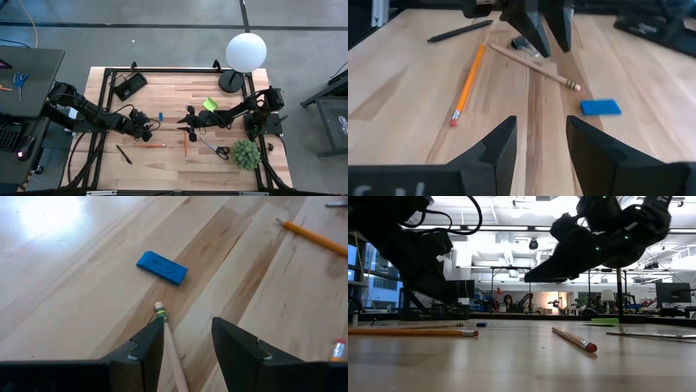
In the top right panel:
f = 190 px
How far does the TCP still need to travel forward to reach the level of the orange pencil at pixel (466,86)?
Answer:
150 millimeters
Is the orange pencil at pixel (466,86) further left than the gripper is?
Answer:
yes
